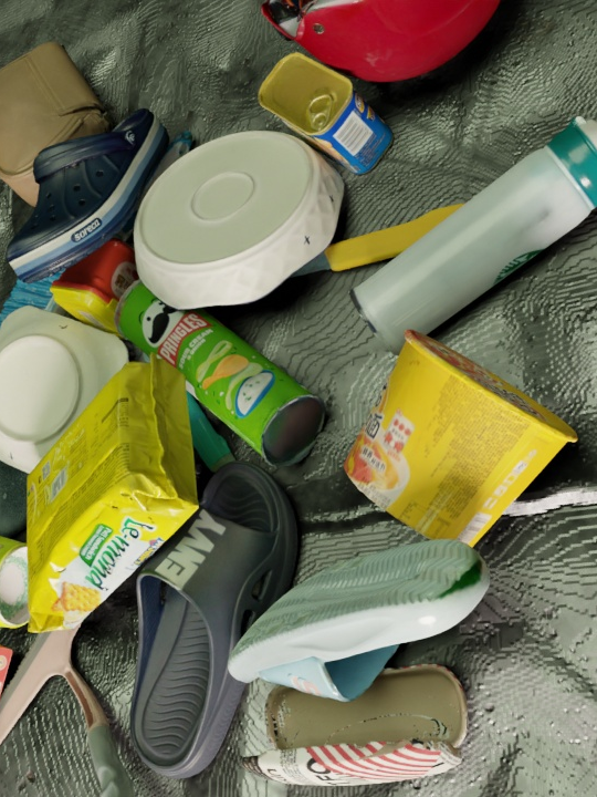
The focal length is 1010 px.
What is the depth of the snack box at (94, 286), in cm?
102.3
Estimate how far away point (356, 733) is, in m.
0.689
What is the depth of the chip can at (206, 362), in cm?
91.2
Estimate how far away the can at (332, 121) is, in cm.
91.5
